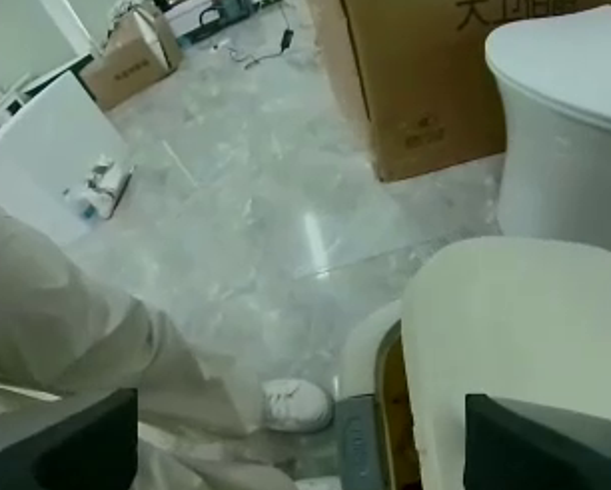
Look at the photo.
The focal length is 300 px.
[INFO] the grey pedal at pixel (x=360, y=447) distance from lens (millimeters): 173
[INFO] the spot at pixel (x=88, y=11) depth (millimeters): 2571
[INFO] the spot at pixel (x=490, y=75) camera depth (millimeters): 600
